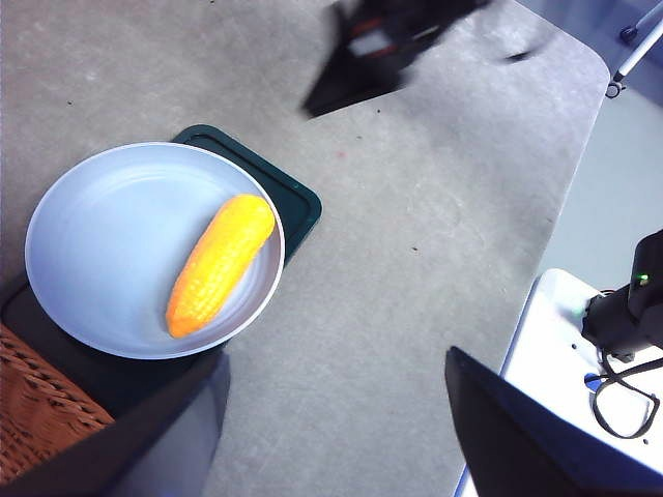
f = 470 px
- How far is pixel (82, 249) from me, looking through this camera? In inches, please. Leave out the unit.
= 15.8
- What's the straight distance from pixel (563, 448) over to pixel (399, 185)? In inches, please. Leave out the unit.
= 18.4
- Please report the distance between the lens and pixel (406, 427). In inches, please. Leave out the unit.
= 16.0
